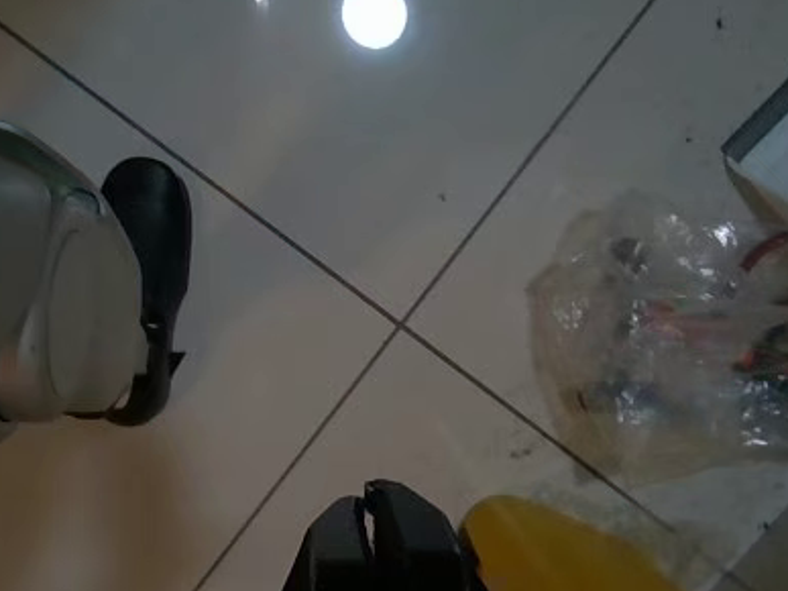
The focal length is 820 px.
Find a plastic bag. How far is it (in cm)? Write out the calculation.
Position in the image: (699, 345)
Edge pixels: (699, 221), (734, 461)
Size in pixels = √((734 − 699)² + (461 − 221)²) = 243 px
Physical size ≈ 17.6 cm
Distance from the camera = focal length × physical size / size in pixels = 820 × 17.6 / 243 = 59.4 cm
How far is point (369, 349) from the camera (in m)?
0.648
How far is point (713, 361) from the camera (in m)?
0.590
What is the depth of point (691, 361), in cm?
59.3
